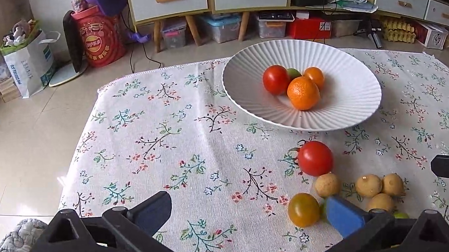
farther target (the red tomato @ (315, 158), the floral cloth @ (178, 151)): the floral cloth
estimated width of the red tomato @ (315, 158): 35 mm
the yellow tomato @ (303, 209) width, estimated: 28 mm
